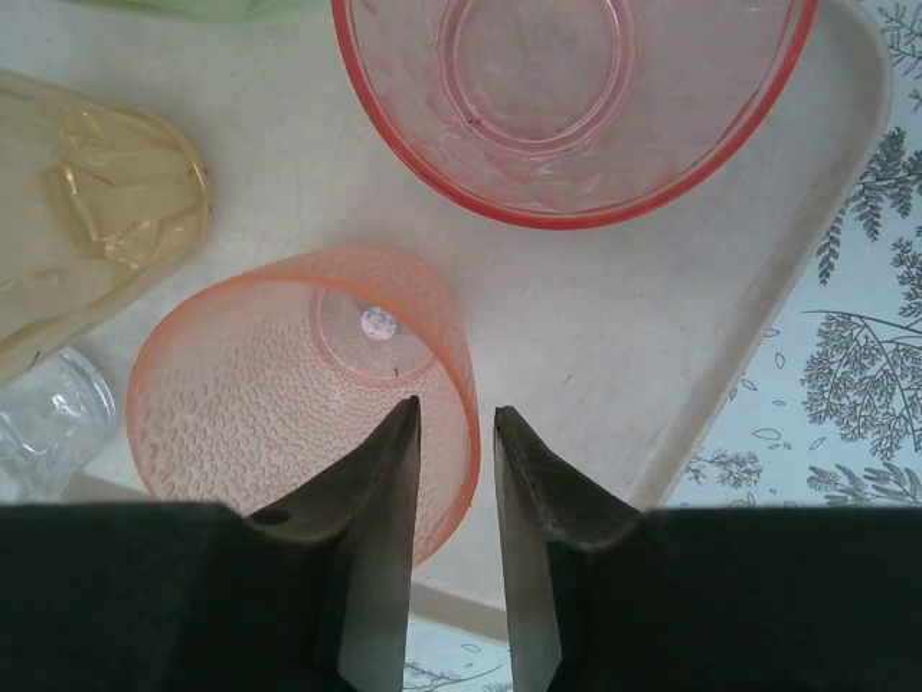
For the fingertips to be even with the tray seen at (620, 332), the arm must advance 5.8 centimeters.
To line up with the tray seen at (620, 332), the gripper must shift right.
